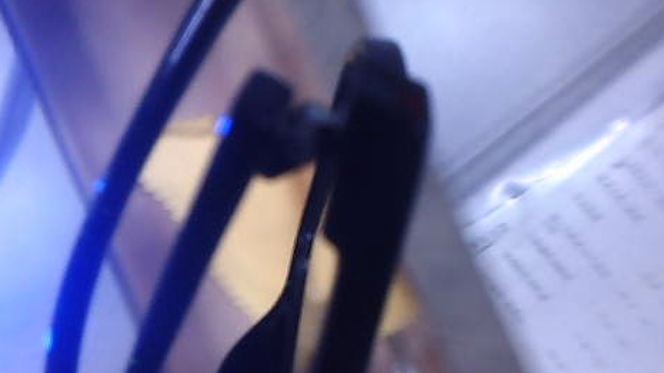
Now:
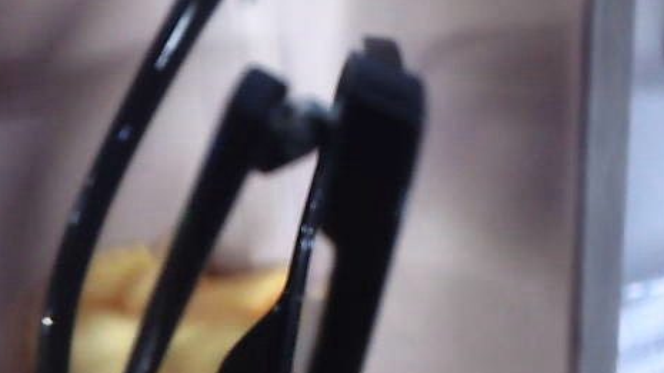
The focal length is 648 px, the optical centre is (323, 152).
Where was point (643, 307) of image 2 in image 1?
[604, 102]
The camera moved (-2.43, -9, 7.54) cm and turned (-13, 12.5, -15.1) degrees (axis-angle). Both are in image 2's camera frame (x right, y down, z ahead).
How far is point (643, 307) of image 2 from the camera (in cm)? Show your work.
Same point in image 1: (604, 102)
Lens distortion: small
With the camera's turn undone = (604, 102) rotated by (13, -12.5, 15.1) degrees = (477, 14)
Parallax in y = 14 - 307 = -293 px
Pixels from centre = 14 - 152 = -138 px
Depth = (focal length * move down - pixels from centre * move ahead) / parallax = (648 * (-9) - (-138) * 7.54) / (-293) = (-5832 - (-1040.52)) / (-293) = -4791.48 / (-293) = 16.4 cm
